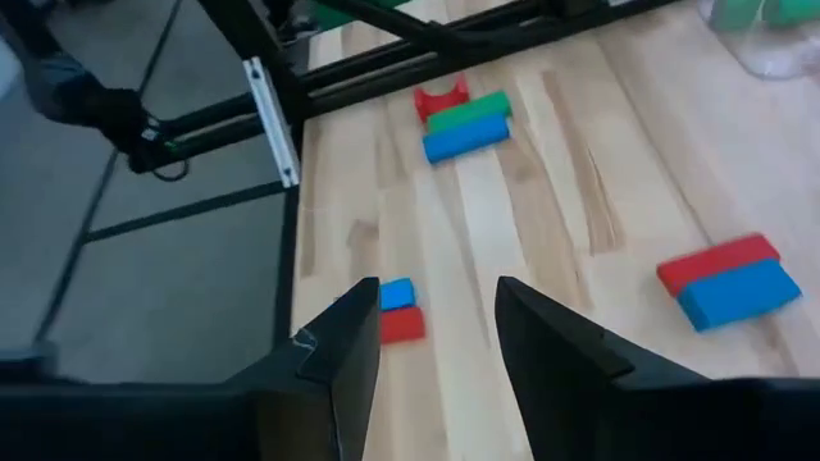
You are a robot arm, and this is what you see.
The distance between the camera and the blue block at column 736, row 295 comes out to 11.0 inches.
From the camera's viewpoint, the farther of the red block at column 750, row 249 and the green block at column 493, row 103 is the green block.
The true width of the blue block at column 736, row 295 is 1.3 inches.
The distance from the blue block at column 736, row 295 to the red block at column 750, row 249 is 1.9 inches.
